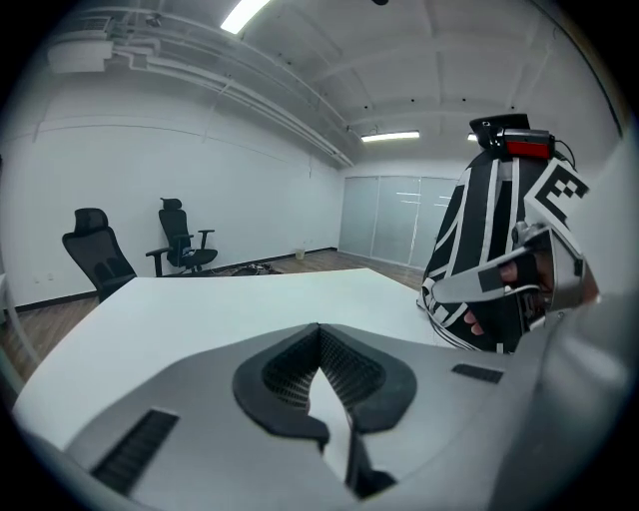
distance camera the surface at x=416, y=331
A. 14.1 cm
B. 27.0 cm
B

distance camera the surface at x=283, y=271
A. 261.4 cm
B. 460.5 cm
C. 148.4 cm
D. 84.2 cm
A

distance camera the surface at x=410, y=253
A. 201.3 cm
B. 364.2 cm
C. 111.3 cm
B

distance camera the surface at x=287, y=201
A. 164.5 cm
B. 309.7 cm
B

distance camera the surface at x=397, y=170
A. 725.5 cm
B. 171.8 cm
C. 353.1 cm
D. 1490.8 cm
C

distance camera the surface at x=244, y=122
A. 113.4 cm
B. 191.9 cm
B

